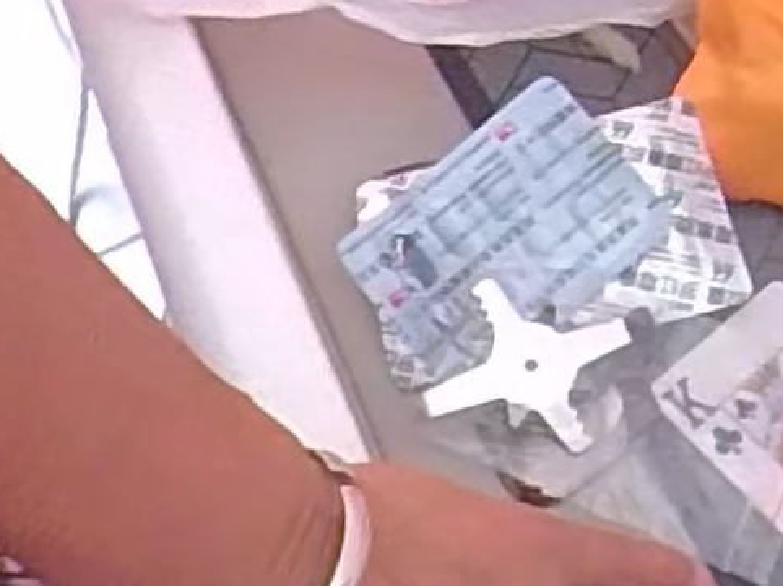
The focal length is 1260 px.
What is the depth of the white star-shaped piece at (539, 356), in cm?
36.7
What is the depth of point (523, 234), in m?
0.369
